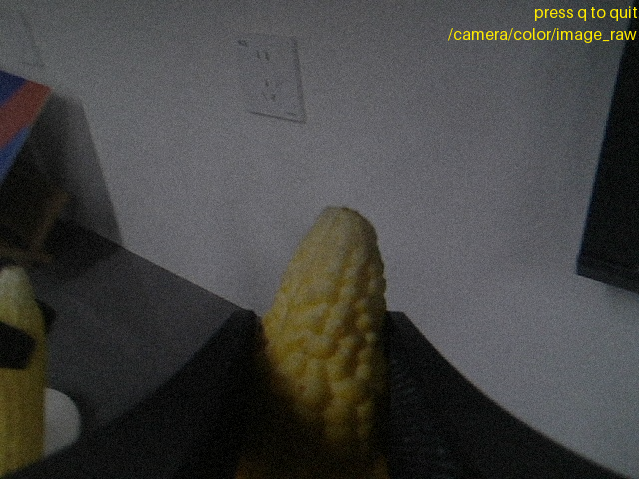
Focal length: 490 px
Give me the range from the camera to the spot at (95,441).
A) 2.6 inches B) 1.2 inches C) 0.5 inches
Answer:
A)
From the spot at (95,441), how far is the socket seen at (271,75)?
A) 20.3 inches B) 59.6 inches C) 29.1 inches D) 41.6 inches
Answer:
A)
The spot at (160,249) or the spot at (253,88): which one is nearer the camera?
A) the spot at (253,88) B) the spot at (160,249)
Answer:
A)
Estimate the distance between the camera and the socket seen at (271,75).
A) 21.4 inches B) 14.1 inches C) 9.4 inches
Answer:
A)
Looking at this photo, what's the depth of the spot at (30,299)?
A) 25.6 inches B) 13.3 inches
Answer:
B)
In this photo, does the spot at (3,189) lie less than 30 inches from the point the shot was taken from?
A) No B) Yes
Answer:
A)
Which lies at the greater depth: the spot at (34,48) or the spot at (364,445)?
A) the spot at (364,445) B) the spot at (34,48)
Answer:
B)
